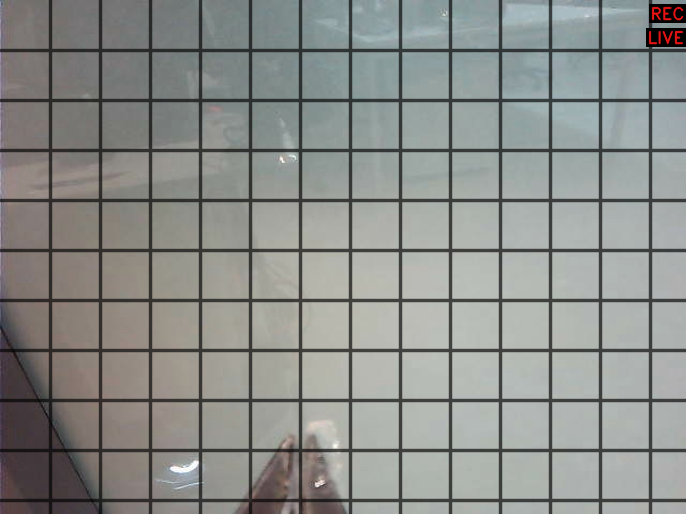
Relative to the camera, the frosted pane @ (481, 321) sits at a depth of 33.8cm.
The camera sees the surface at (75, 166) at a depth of 27.2cm.
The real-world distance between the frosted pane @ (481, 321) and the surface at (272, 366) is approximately 14.9cm.
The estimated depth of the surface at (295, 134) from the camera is 27.4cm.
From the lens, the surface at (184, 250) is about 29.8cm away.
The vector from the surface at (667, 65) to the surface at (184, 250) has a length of 29.1cm.
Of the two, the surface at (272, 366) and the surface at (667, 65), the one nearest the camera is the surface at (667, 65).
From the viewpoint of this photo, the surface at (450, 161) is 28.6cm away.
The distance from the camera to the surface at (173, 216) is 28.8cm.
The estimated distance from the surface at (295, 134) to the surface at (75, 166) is 12.3cm.
